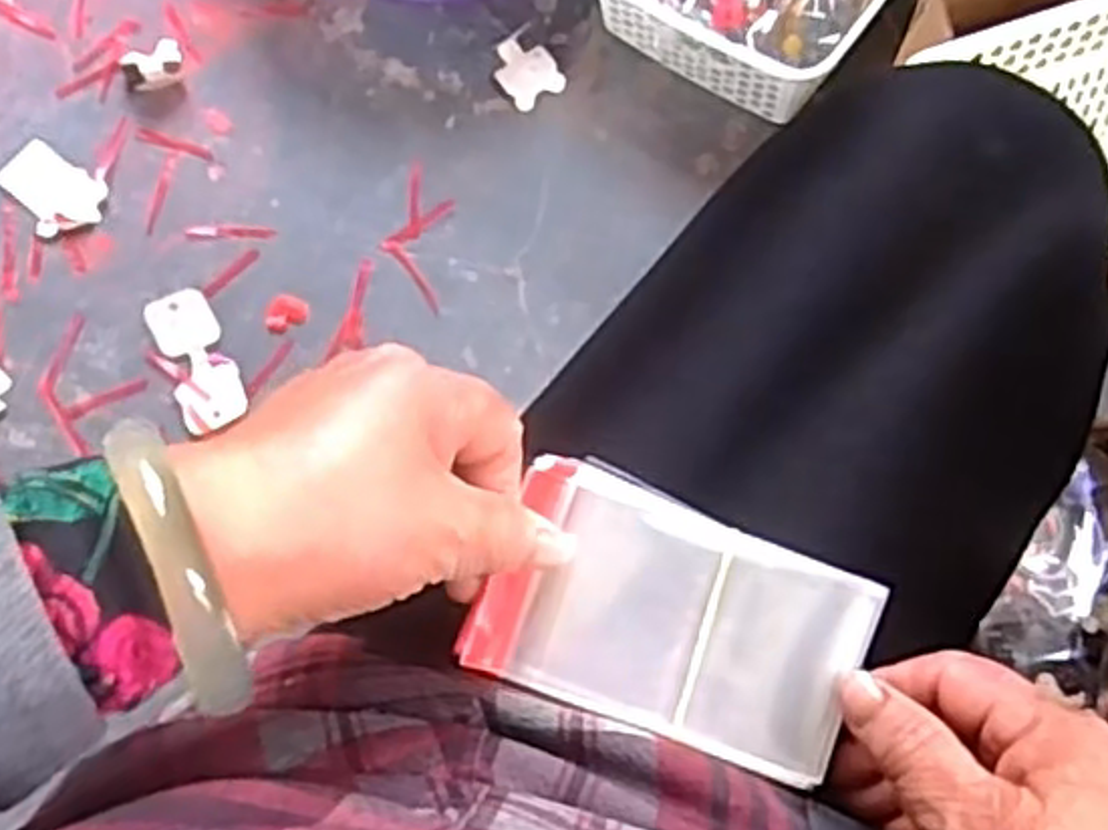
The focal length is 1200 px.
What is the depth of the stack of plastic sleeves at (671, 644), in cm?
35.9
